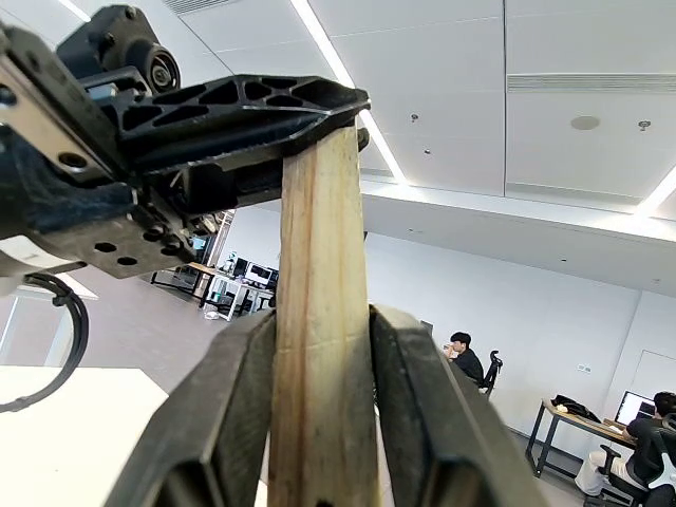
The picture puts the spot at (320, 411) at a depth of 8 cm.
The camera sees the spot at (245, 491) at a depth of 7 cm.
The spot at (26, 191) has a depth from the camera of 11 cm.
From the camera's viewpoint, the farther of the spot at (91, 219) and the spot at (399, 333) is the spot at (91, 219).
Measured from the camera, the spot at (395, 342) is 7 cm away.
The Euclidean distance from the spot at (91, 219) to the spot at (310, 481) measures 11 cm.
